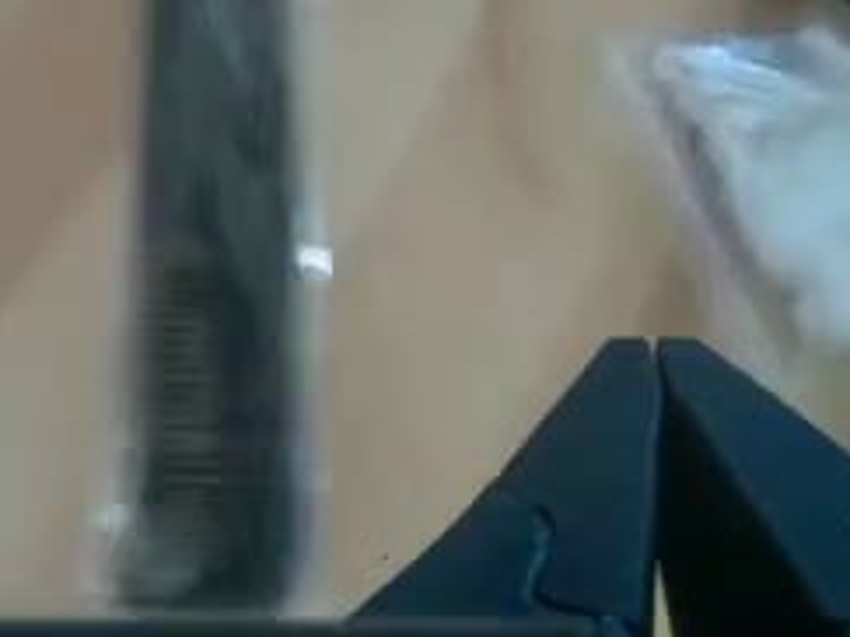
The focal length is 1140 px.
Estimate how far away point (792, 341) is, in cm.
28.5
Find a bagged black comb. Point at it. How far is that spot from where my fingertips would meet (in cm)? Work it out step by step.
Where the fingertips would meet: pixel (668, 390), depth ≈ 11.0 cm
Bagged black comb: pixel (218, 491), depth ≈ 18.5 cm
Forward = object depth - fingertip depth = 18.5 - 11.0 = 7.5 cm
Right of the fingertips ≈ -6.7 cm
Down from the fingertips ≈ 3.0 cm
Total distance = sqrt(forward^2 + right^2 + down^2) = sqrt(7.5^2 + (-6.7)^2 + 3.0^2) = 10.5 cm
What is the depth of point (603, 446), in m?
0.08
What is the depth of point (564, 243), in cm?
25.2
